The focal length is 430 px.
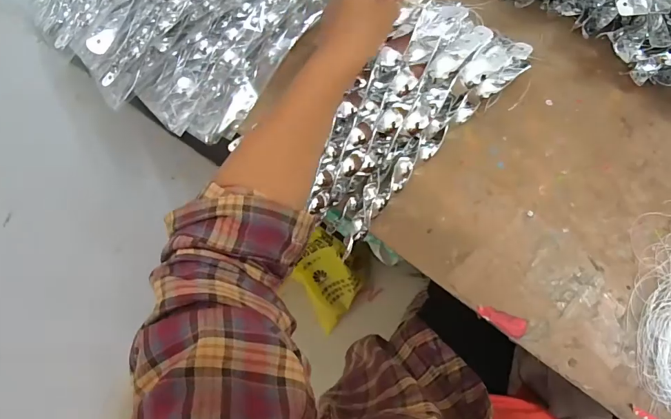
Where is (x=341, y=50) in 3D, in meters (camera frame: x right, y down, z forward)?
(0.001, -0.127, 0.324)

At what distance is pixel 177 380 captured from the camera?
199 mm

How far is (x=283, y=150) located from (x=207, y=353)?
16.7 centimetres

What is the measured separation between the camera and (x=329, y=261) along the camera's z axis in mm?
1026

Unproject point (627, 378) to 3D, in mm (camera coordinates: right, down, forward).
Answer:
(266, 154, 300)

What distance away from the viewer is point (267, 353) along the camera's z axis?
225mm

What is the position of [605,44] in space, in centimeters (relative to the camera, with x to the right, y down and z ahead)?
(30.4, -20.6, 39.8)

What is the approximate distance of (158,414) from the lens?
0.18 m

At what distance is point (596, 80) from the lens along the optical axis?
39.7 cm

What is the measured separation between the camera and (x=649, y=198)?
343 millimetres

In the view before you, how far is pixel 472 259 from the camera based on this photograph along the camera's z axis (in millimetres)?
379

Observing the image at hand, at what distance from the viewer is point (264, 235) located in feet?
0.93

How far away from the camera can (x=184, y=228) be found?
10.81 inches
